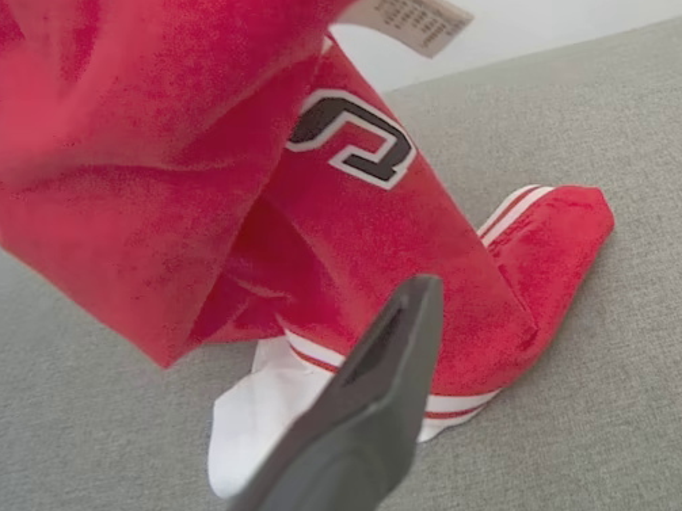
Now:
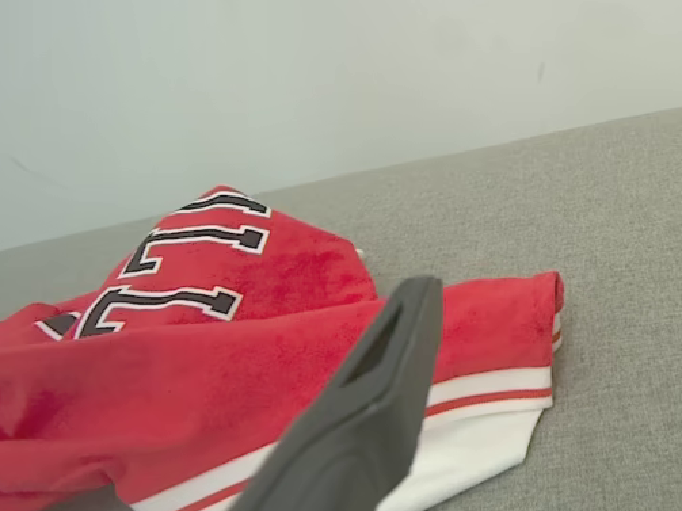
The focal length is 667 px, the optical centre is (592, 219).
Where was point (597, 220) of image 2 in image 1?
[457, 152]
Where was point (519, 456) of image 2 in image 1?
hidden
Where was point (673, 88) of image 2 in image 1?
[540, 37]
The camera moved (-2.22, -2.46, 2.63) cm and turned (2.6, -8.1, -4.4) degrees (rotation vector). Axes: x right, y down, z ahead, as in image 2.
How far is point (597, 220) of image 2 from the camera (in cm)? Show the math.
In image 1: (457, 152)
Lens distortion: small
Corrected for the turn = (457, 152) rotated by (-2.6, 8.1, 4.4) degrees = (558, 177)
Shift in y = 177 − 220 = -43 px
Pixels from centre = 177 − 219 = -42 px
Depth = (focal length × move down − pixels from centre × move ahead) ÷ shift = (667 × (-2.46) − (-42) × 2.63) ÷ (-43) = (-1640.82 − (-110.46)) ÷ (-43) = -1530.36 ÷ (-43) = 35.6 cm
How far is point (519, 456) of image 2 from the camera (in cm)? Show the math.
In image 1: hidden, so can't triangulate
Depth ≈ 23.8 cm
